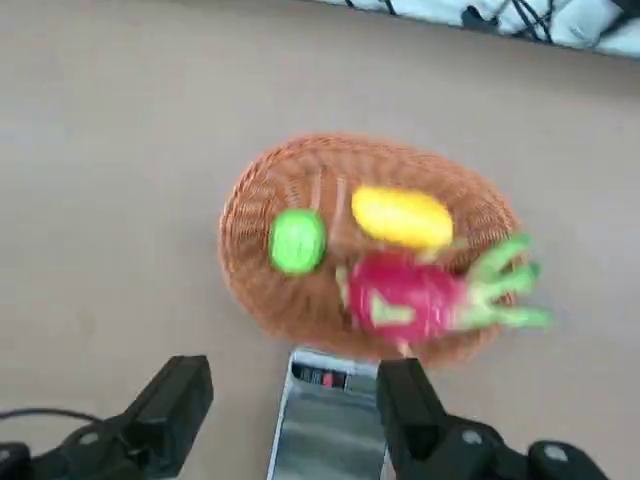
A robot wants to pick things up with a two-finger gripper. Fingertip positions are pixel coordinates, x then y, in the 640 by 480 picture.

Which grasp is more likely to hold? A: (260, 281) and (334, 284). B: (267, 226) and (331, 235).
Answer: B

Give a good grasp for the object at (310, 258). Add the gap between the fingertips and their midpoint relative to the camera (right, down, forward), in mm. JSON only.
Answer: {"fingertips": [[264, 239], [333, 241]], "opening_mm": 80, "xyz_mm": [-28, -4, 450]}

